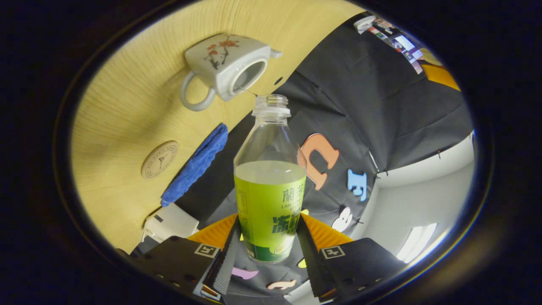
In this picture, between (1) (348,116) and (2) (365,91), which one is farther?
(1) (348,116)

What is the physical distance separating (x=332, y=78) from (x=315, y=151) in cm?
51.7

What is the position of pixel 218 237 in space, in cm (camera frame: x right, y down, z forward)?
(-4.2, 7.3, 8.3)

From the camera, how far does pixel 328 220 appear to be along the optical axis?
2.749 feet

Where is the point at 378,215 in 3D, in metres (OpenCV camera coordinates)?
(1.792, 1.138, 1.538)

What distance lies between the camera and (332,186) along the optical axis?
86.9 centimetres

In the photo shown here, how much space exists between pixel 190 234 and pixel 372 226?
2498 millimetres

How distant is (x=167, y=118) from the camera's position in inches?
5.74

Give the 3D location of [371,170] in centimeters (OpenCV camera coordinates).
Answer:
(106.1, 17.2, 115.9)

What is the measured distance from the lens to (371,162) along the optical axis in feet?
3.65

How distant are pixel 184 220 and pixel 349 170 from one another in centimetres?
115.3

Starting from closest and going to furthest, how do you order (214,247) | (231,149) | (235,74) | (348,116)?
(214,247), (235,74), (231,149), (348,116)

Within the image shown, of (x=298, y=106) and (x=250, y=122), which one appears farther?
(x=298, y=106)

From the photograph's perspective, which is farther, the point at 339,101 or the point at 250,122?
the point at 339,101

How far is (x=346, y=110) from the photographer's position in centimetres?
79.2

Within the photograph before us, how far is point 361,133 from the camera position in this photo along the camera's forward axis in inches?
35.80

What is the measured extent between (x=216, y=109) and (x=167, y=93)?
6.94 inches

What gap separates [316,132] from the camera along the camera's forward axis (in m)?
0.84

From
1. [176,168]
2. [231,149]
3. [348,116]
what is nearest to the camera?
[176,168]

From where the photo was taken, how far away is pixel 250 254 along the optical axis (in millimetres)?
114

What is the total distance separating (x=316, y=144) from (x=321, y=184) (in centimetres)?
29.7

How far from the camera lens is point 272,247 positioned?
0.336 ft

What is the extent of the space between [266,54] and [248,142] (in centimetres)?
9.3
